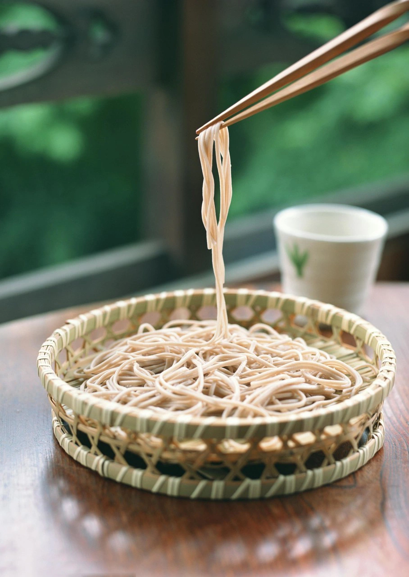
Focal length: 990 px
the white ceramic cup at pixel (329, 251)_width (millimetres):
80
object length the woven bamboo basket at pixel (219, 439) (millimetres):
181
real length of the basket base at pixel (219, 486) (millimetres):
167
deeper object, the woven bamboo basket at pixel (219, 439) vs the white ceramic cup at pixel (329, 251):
white ceramic cup
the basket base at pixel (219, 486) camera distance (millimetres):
524
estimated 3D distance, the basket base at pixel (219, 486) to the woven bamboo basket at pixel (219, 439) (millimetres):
30
